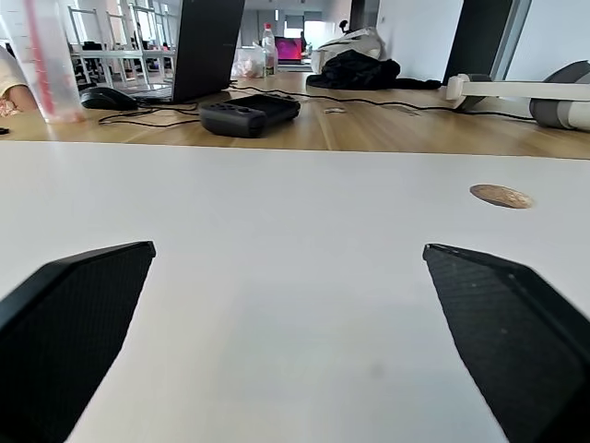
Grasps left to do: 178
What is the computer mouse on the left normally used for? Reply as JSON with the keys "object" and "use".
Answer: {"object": "computer mouse", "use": "moving the pointer and clicking on a computer"}
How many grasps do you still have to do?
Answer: 178 grasps
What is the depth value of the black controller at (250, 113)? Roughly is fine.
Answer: Approximately 41 centimetres
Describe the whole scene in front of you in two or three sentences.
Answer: Two black gripper fingers reach in from the left and right over a plain white surface with a round hole on the right. Beyond it is a wooden surface holding several dark electronic items, cables, a clear bottle, and a bundle of black and pale fabric-like items. The background looks like a bright indoor room with white furniture and windows.
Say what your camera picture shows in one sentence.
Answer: It shows your open black gripper fingers above an empty white surface, with a cluttered wooden tabletop behind it in a bright room.
